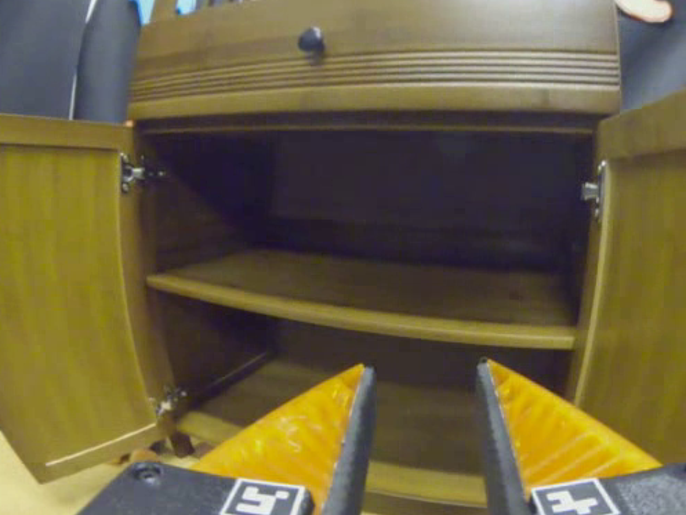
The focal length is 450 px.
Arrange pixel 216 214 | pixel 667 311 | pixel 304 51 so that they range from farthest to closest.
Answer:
pixel 216 214 > pixel 304 51 > pixel 667 311

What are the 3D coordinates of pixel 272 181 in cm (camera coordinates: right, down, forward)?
(-12.9, -15.0, 77.7)

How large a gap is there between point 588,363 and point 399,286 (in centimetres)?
26.3

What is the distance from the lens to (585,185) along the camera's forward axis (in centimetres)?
32.2

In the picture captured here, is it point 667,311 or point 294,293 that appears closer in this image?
point 667,311

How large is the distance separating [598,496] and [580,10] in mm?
415

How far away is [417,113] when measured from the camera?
1.202 ft

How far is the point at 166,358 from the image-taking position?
623mm

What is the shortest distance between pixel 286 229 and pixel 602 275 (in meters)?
0.562

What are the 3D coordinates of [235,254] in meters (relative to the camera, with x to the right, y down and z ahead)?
(-0.176, -0.001, 0.709)

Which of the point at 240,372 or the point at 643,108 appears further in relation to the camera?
the point at 240,372

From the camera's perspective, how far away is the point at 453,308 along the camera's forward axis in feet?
1.521

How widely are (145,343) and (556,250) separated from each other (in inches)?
24.92

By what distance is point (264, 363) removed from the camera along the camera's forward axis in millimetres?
875

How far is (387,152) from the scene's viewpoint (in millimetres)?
700

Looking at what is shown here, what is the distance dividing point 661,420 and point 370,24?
17.10 inches

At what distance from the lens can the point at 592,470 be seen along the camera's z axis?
0.079 m

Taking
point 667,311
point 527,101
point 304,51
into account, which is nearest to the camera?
point 667,311

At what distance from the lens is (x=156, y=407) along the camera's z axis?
614 millimetres

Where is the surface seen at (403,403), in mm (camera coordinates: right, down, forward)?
(100, 306, 765)

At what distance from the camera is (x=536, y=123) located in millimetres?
331

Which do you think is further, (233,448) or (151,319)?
(151,319)

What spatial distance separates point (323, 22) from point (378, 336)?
0.629 metres
